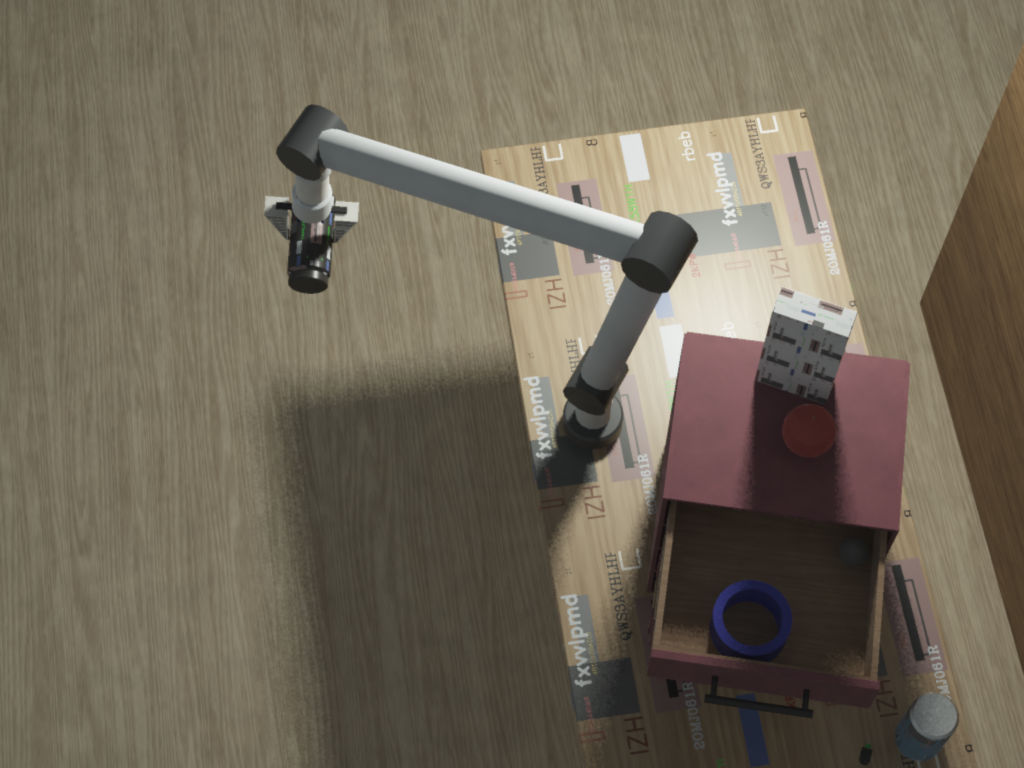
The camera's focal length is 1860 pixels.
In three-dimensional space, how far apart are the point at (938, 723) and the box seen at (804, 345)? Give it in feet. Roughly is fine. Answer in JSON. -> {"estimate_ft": 2}
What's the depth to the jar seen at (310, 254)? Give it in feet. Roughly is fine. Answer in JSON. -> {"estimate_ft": 9}
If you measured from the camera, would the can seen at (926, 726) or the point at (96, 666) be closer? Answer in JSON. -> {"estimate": "can seen at (926, 726)"}
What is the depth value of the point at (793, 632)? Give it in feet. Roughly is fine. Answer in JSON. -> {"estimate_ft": 8}
